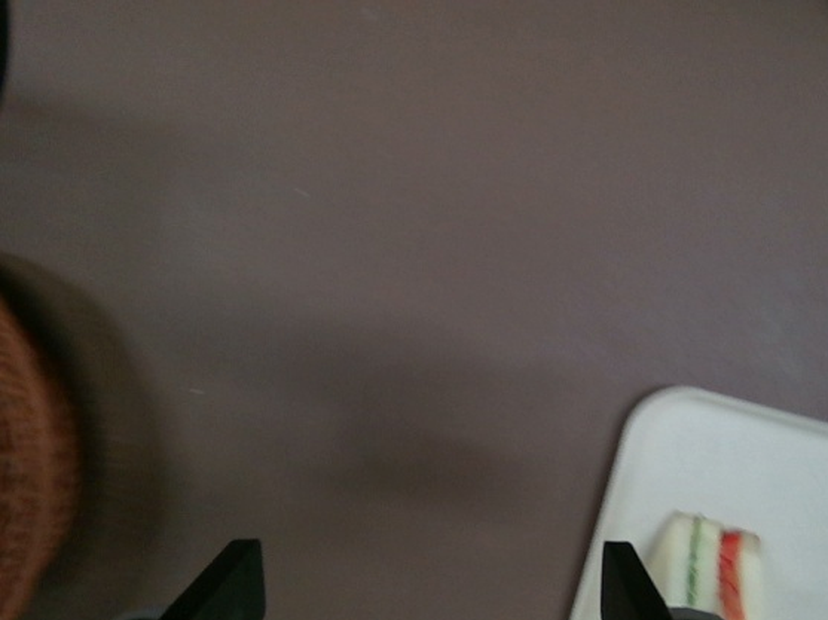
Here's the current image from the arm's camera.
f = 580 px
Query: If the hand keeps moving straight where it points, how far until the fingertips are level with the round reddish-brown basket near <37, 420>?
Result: 6 in
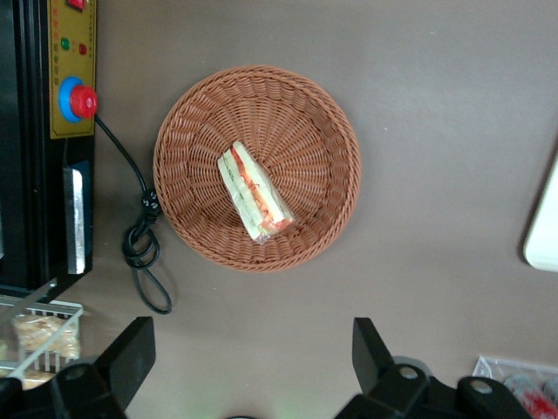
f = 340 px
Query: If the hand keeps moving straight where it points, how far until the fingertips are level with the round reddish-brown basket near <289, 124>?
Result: 14 in
